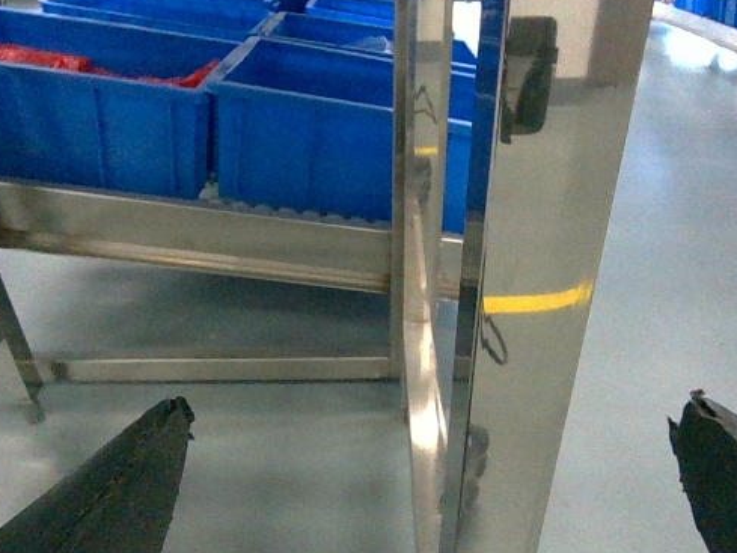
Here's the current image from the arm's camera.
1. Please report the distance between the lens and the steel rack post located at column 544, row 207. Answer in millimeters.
179mm.
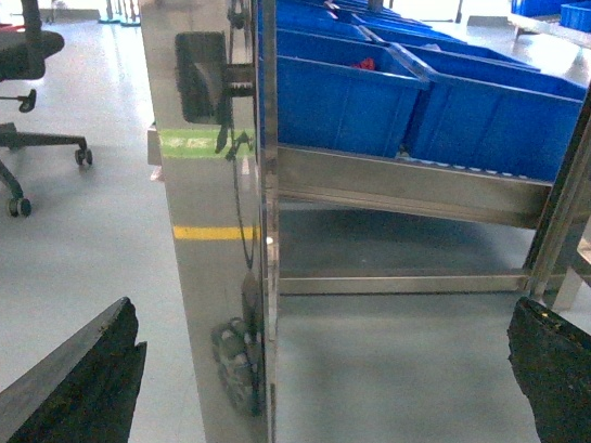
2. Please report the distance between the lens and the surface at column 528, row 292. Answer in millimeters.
954mm.
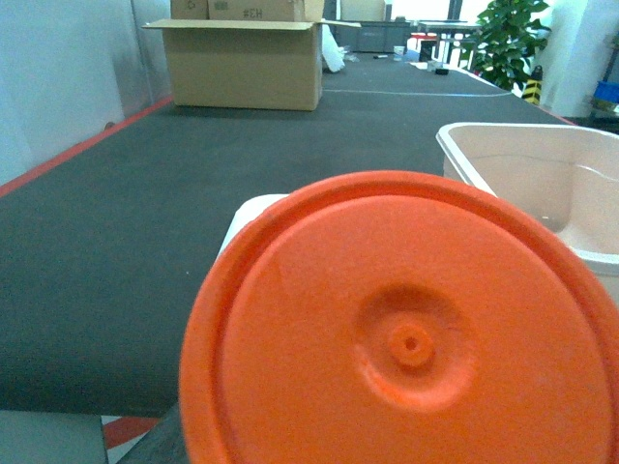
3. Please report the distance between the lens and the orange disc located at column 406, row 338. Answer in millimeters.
75mm.
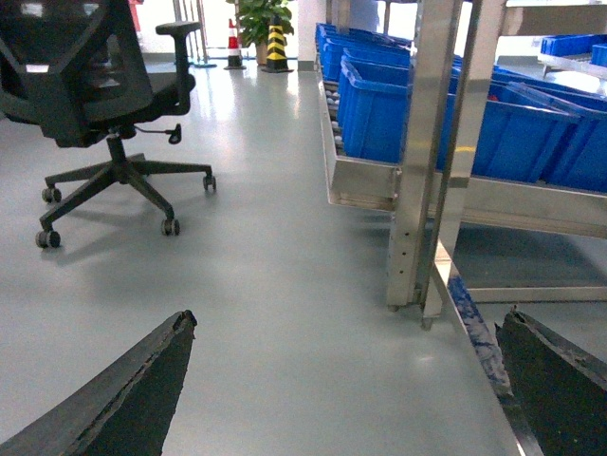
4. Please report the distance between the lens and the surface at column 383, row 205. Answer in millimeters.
856mm.
